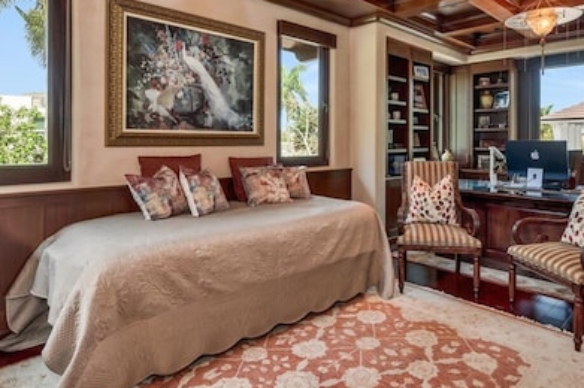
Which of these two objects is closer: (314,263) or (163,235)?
(163,235)

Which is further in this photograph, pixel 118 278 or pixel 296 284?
pixel 296 284

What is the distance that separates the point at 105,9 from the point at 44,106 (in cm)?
84

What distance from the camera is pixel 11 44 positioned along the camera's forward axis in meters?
2.87

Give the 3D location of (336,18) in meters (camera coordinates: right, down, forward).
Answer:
(0.55, -2.13, 4.74)

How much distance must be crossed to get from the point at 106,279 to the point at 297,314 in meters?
1.34

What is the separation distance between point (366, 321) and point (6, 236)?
2.45 metres

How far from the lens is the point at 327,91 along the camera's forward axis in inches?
190

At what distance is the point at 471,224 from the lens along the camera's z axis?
3629 mm

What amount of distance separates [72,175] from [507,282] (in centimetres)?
366

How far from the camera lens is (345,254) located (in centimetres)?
324

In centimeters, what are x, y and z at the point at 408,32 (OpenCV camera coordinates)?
(156, -215, 512)

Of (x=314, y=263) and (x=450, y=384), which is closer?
(x=450, y=384)

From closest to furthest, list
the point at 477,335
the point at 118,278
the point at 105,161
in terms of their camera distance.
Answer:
the point at 118,278 → the point at 477,335 → the point at 105,161

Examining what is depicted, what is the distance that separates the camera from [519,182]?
4.09 meters

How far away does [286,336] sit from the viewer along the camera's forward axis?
2.88m

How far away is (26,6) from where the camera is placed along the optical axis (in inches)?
114

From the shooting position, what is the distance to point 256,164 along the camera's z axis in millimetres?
4104

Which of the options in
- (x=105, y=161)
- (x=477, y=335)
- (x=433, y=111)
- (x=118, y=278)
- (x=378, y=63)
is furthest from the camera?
(x=433, y=111)

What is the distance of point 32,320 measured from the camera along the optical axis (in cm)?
303

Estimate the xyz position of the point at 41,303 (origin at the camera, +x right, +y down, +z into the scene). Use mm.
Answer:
(-1620, 696, 3007)

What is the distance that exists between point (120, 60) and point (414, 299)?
2.99 m

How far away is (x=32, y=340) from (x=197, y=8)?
2785mm
